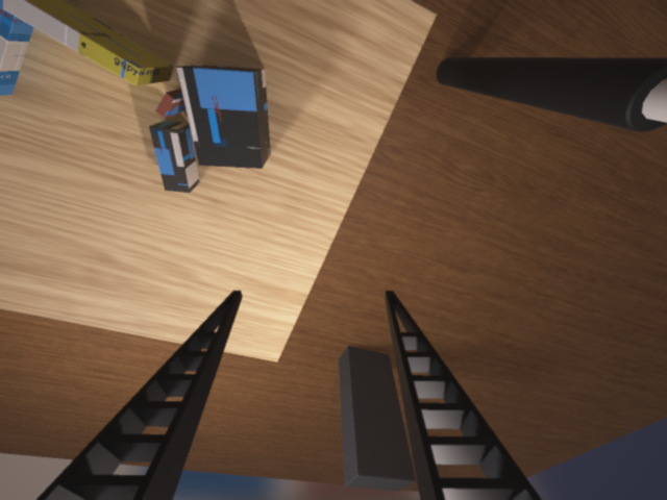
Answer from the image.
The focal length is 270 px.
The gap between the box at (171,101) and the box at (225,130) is 11 mm.
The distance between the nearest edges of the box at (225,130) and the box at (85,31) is 35 mm.
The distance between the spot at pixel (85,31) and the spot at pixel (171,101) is 93 mm.
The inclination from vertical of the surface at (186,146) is 1 deg.
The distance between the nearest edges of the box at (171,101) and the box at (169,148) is 19 mm.
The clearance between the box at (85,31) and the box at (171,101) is 22 mm.
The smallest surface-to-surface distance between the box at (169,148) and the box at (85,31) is 52 mm.
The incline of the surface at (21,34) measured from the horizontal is 90 deg.
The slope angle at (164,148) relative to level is 0 deg.
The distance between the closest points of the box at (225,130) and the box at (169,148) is 32 mm.
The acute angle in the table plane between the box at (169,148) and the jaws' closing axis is 83 deg.
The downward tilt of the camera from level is 55 deg.
